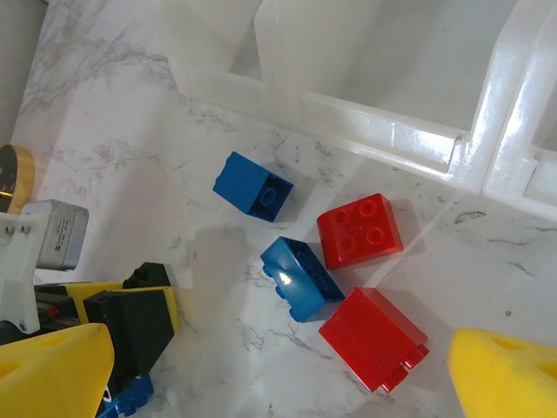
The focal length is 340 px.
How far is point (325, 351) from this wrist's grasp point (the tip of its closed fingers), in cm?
12.7

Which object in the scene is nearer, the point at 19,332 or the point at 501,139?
the point at 501,139

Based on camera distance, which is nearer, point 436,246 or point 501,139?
point 501,139

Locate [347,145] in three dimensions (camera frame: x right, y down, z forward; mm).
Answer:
(39, -37, 192)

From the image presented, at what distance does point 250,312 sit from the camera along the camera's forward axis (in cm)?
24.3

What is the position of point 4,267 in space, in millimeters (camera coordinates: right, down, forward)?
(-158, 32, 196)

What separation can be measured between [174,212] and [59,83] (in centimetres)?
36.8

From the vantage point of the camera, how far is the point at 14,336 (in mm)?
190

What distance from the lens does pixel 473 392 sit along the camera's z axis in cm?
8.3

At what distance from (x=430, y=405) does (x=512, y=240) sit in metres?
0.09

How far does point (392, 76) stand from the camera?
217 millimetres

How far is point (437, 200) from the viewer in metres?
0.19

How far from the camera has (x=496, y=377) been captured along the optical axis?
2.93 inches

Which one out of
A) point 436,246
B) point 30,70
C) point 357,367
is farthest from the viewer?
point 30,70

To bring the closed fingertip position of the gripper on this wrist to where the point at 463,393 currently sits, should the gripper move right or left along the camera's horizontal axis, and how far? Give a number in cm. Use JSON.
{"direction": "right", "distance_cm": 4.7}

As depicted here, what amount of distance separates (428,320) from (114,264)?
0.964ft

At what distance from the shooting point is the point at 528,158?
0.422ft

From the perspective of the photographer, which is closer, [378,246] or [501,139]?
[501,139]

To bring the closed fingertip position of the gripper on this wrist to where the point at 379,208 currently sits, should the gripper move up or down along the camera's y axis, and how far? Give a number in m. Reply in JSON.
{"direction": "up", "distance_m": 0.038}

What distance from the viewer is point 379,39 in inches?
8.93

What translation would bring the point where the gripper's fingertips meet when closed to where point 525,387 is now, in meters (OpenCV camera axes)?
(0.047, -0.002, -0.027)

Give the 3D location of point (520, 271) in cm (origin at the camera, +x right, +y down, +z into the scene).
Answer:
(11.6, 2.8, 16.3)

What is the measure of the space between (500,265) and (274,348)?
0.14 metres

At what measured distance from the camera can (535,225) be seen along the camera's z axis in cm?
16.3

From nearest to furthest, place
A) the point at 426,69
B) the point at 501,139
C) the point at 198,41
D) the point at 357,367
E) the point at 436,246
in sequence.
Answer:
the point at 501,139
the point at 357,367
the point at 436,246
the point at 426,69
the point at 198,41

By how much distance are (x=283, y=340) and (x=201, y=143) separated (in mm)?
182
